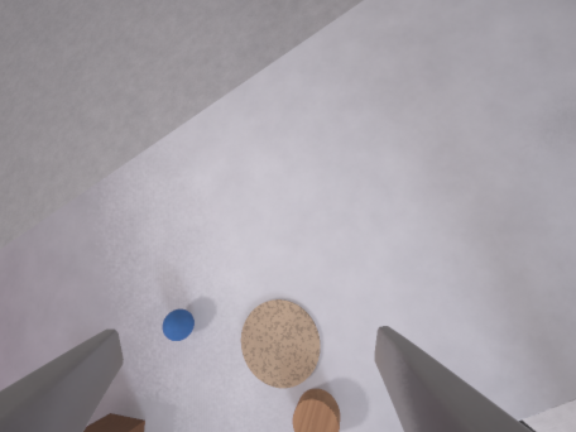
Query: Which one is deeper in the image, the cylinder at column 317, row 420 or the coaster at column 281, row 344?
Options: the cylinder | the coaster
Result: the coaster
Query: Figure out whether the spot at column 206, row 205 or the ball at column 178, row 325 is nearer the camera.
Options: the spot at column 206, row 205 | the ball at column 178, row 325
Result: the ball at column 178, row 325
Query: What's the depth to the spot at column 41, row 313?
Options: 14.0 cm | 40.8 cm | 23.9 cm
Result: 40.8 cm
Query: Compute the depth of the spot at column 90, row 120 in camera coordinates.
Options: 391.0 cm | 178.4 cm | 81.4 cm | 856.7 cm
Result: 178.4 cm
